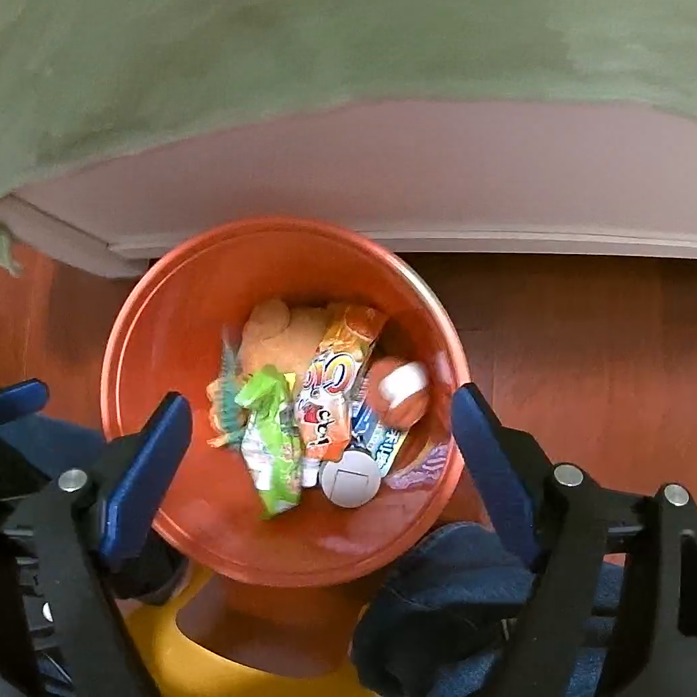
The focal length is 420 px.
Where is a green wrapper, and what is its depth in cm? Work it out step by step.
Pixel: (271, 442)
Opposite edges: (240, 444), (300, 437)
Apparent size = √((300 − 240)² + (444 − 437)²) = 60 px
Physical size ≈ 5.0 cm
Depth = focal length × physical size / apparent size = 420 × 5.0 / 60 = 35.0 cm
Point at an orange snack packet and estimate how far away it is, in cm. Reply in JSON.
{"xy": [335, 388], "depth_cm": 32.3}
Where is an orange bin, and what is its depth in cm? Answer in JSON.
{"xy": [157, 321], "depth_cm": 27.9}
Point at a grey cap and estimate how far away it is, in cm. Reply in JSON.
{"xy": [350, 482], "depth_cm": 30.4}
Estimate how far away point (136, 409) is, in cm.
26.7
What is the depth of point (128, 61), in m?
0.146
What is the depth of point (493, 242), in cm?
39.8
